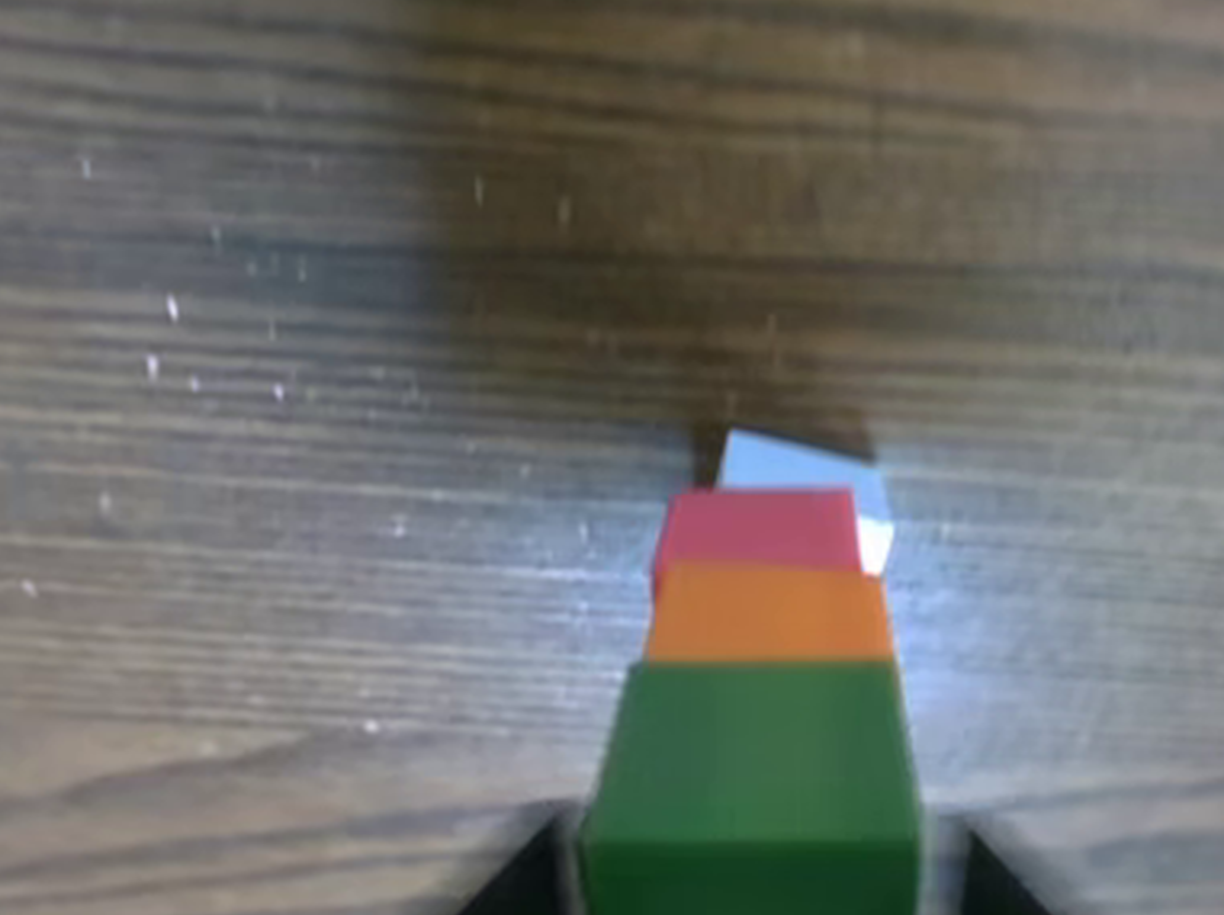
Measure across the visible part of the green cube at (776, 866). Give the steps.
Actual size ≈ 2.5 cm
Opposite edges: (586, 866), (917, 866)
Size in the image = 917 - 586 = 331 px
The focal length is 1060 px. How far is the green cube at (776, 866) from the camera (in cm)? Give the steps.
Depth = focal length × actual size / size in the image = 1060 × 2.5 / 331 = 8.0 cm
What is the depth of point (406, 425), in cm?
17.4
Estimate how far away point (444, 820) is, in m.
0.205
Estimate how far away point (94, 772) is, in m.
0.202
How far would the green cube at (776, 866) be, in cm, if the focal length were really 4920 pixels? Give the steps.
Depth = focal length × actual size / size in the image = 4920 × 2.5 / 331 = 37.2 cm
